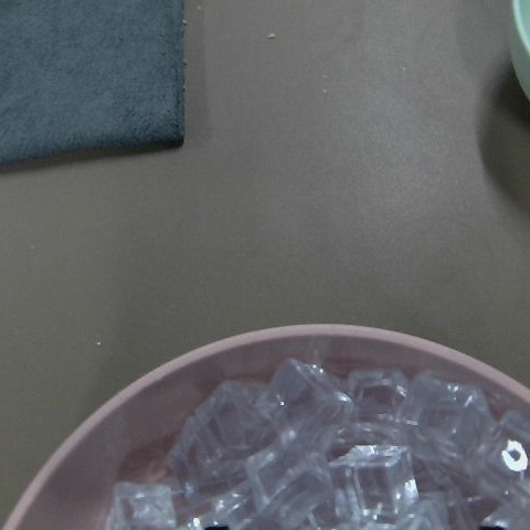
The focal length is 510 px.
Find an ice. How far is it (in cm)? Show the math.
Pixel: (373, 477)
Edges: (336, 489), (412, 478)
Size in the image = √((412 - 336)² + (489 - 478)²) = 77 px
True size ≈ 2.5 cm
Depth = focal length · true size / size in the image = 510 · 2.5 / 77 = 16.6 cm
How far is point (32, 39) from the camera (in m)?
0.306
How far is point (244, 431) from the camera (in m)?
0.177
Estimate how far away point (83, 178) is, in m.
0.288
